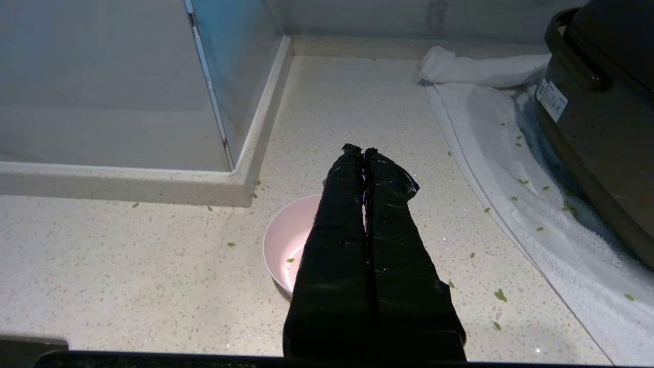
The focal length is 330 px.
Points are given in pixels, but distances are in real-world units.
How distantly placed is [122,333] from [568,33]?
1.868 feet

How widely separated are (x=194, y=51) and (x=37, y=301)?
0.922 feet

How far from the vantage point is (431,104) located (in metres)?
0.562

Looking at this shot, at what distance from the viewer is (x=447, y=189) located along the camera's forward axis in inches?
16.87

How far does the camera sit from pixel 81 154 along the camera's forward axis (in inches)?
14.71

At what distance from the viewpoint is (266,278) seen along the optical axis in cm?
33.9

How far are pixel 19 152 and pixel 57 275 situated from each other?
0.511 feet

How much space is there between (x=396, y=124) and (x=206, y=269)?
34.7cm

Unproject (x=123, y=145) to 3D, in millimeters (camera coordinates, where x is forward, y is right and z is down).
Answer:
(360, -222, -48)

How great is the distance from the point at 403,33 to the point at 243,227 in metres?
0.514

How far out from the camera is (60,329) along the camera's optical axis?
30.0 centimetres

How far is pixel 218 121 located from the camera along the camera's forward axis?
334mm

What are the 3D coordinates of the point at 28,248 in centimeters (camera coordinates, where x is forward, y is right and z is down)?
(35.9, -32.4, 6.4)

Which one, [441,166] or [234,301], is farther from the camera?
[441,166]

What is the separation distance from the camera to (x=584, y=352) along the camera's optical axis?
29.6cm

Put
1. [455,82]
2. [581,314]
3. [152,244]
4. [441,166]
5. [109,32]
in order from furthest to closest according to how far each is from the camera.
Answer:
[455,82], [441,166], [152,244], [581,314], [109,32]

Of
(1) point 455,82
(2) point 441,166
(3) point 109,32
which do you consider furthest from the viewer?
(1) point 455,82

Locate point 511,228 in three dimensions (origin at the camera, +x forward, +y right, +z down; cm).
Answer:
(38.4, 21.2, 4.6)

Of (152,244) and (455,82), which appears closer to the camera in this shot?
(152,244)

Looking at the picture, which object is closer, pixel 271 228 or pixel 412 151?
pixel 271 228

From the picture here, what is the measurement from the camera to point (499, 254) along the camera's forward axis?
1.191 feet

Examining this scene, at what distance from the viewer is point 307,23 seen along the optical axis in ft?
2.156

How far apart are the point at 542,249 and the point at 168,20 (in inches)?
16.81
